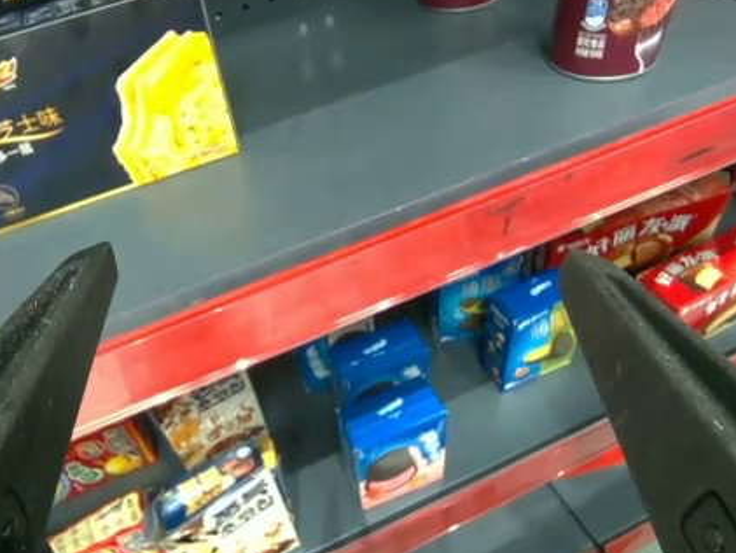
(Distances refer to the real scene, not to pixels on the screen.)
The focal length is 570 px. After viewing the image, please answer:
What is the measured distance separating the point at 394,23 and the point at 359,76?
8.7cm

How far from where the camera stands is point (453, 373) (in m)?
0.731

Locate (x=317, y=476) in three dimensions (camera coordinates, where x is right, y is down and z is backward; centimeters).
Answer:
(-5.6, 22.4, -63.4)

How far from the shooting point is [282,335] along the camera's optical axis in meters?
0.298

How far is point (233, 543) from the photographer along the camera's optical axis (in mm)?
498

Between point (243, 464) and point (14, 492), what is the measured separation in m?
0.434

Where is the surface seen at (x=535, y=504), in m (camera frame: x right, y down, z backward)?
(0.288, 0.395, -1.021)

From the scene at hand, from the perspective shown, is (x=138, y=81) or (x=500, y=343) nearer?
(x=138, y=81)

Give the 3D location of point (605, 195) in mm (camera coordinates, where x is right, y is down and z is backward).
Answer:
(139, -47, -361)

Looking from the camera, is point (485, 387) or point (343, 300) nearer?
point (343, 300)

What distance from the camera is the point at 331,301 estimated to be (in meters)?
0.304

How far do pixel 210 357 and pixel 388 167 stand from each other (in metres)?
0.151

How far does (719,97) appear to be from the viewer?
0.380 metres

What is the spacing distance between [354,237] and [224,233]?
0.071 meters

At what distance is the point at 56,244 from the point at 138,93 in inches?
3.83

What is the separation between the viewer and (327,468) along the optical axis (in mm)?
642

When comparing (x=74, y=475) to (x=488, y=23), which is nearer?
(x=488, y=23)

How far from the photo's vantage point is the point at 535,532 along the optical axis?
0.997 m

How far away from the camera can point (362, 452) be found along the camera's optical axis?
0.523m

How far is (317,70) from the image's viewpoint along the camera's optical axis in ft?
1.423

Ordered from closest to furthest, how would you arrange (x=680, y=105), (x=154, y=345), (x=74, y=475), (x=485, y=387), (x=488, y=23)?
1. (x=154, y=345)
2. (x=680, y=105)
3. (x=488, y=23)
4. (x=74, y=475)
5. (x=485, y=387)

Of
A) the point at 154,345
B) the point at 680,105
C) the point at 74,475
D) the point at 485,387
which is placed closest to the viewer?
the point at 154,345

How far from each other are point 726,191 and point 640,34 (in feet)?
1.559
